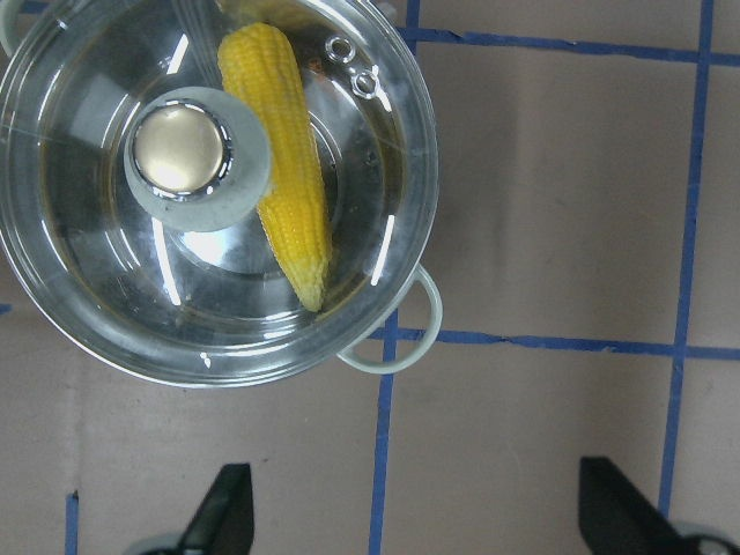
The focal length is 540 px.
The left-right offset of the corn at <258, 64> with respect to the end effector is 8.1cm to the left.
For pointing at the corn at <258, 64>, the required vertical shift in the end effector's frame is up.
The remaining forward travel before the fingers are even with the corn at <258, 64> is 18.3cm.
